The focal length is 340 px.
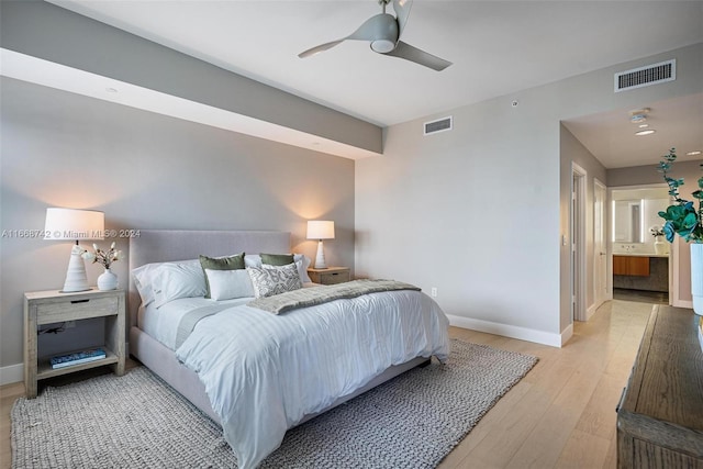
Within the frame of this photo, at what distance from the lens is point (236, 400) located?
173 cm

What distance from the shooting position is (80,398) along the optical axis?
8.29 feet

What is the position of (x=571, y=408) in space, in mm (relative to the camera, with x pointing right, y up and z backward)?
(1582, -1247, -2443)

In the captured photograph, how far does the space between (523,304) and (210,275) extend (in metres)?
3.44

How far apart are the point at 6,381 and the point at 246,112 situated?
313cm

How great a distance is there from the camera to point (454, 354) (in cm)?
348

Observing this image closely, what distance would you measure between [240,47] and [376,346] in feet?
9.26

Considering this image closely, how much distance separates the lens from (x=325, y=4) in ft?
8.16

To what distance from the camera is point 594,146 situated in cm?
477

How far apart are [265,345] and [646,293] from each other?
333 inches

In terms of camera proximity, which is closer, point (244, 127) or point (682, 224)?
point (682, 224)

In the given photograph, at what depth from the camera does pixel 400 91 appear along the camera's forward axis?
4.01 metres

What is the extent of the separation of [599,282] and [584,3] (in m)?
4.92

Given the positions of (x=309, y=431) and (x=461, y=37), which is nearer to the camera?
(x=309, y=431)

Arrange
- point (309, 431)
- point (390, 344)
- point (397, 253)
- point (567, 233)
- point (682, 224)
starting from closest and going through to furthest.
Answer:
point (682, 224), point (309, 431), point (390, 344), point (567, 233), point (397, 253)

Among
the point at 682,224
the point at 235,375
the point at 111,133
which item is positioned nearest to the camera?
the point at 682,224

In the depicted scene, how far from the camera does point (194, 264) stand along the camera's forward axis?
335 centimetres

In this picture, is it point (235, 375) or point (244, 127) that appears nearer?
point (235, 375)

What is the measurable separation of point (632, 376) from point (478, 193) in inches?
142

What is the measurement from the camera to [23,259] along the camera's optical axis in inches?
111

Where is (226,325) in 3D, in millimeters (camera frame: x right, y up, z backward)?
(-762, -557, -2078)

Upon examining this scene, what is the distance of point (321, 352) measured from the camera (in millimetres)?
2102

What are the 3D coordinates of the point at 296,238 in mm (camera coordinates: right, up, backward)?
(-807, -64, -4945)
